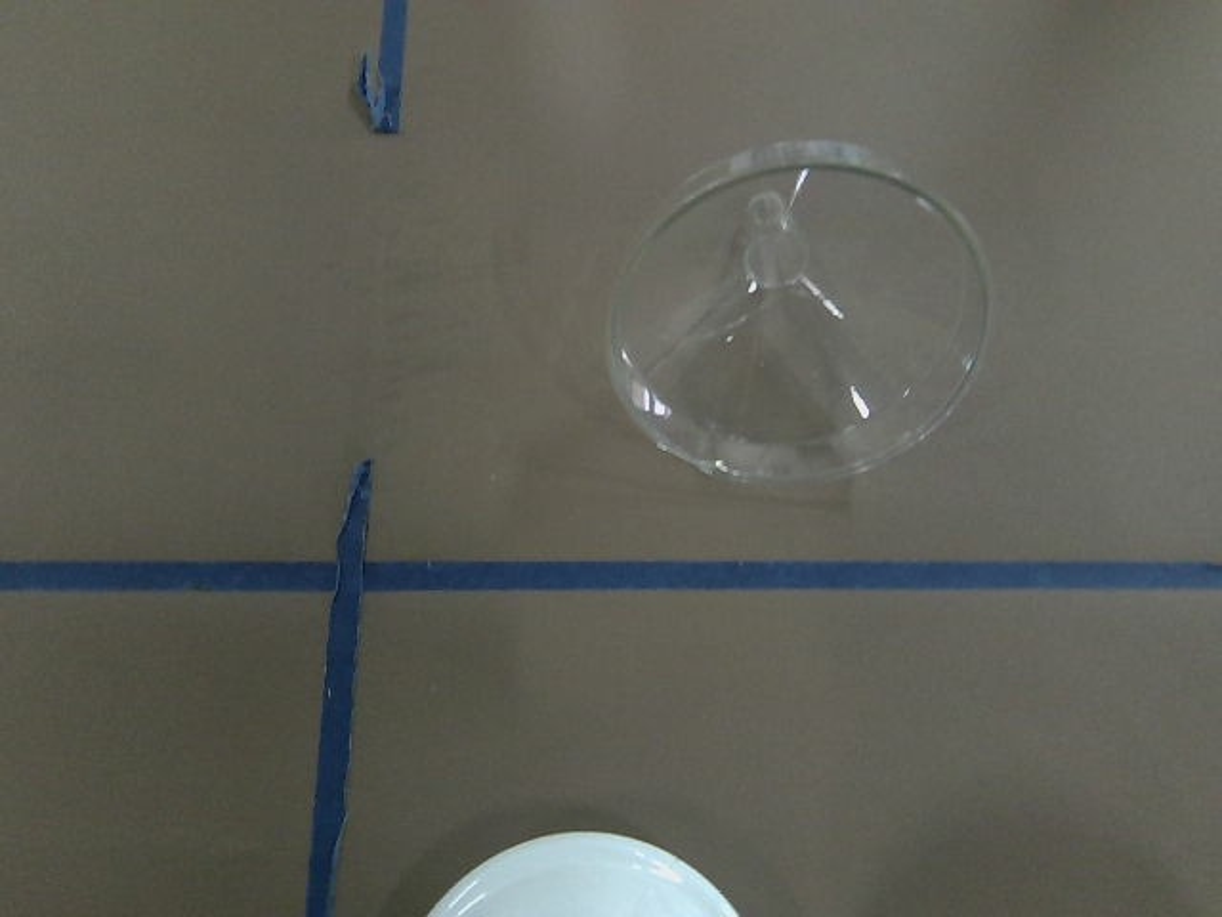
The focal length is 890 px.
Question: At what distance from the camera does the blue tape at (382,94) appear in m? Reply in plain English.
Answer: The camera sees the blue tape at (382,94) at a depth of 0.351 m.

